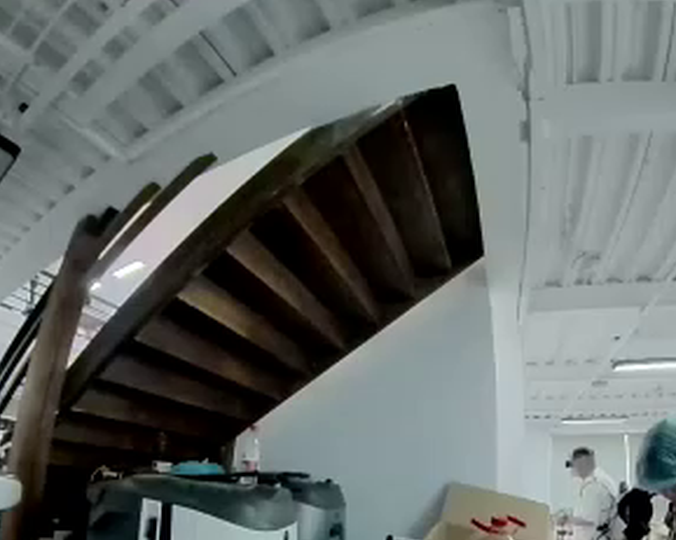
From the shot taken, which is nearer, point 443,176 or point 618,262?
point 443,176

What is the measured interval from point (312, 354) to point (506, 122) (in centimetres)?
163.9

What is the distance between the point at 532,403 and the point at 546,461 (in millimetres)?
866

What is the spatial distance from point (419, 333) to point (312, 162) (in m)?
1.306

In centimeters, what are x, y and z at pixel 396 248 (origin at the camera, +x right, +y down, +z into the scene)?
(30.5, -11.5, 190.6)

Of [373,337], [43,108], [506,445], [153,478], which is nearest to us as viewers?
[153,478]

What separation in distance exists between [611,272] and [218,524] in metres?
2.946

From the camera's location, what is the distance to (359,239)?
5.845 ft

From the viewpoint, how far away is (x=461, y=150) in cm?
168.5

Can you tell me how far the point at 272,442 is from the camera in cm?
209.3

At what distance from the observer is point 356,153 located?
1.475m

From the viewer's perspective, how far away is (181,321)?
1.587 meters

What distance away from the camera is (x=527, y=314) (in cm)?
264.1

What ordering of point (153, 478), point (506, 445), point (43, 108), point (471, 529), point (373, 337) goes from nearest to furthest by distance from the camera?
point (153, 478) < point (43, 108) < point (471, 529) < point (506, 445) < point (373, 337)

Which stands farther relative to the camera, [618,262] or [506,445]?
[618,262]

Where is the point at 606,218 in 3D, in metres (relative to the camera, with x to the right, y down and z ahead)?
(1.587, -0.401, 1.938)

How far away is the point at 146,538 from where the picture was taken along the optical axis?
2.323ft

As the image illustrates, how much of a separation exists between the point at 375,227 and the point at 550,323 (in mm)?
2231

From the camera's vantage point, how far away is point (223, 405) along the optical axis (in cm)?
200.3

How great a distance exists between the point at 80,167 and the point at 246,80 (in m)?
1.215

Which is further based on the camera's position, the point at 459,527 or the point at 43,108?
the point at 459,527

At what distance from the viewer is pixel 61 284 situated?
1558 millimetres

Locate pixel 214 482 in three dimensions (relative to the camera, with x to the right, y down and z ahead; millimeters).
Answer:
(-393, 646, 917)
